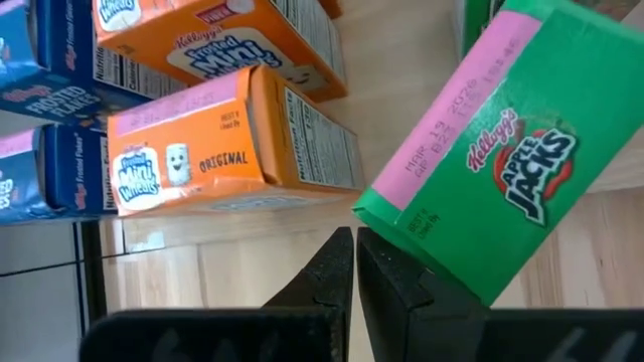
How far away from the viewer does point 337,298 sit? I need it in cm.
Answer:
approximately 6.1 cm
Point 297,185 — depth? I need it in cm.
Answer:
approximately 11.3 cm
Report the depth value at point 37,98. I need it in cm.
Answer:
approximately 17.1 cm
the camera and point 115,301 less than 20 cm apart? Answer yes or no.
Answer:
no
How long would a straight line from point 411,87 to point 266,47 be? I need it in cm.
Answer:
approximately 9.9 cm
